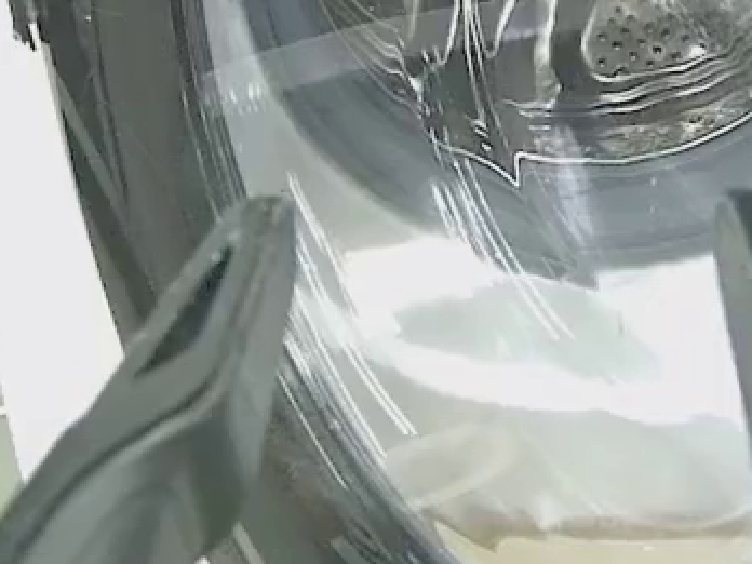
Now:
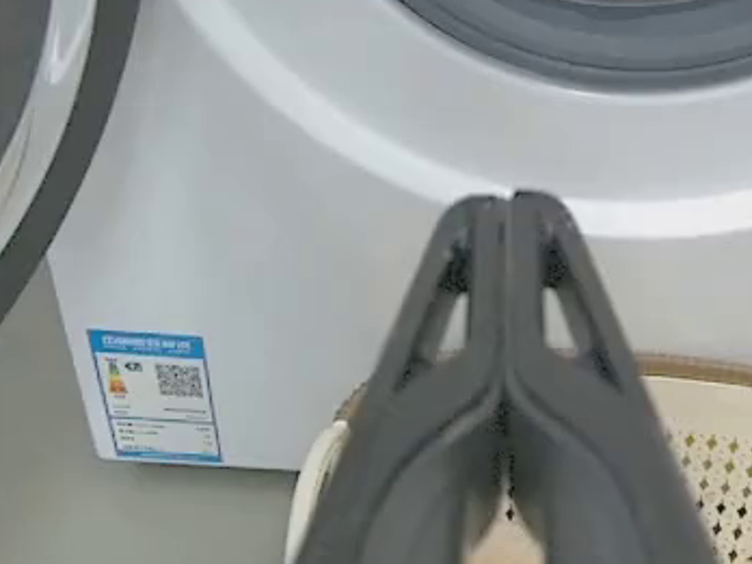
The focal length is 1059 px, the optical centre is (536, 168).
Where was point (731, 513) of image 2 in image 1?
out of view
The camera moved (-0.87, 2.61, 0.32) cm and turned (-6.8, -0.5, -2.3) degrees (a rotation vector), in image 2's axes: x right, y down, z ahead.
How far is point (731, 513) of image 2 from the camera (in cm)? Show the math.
Same point in image 1: out of view, so can't triangulate
Depth ~ 61.9 cm
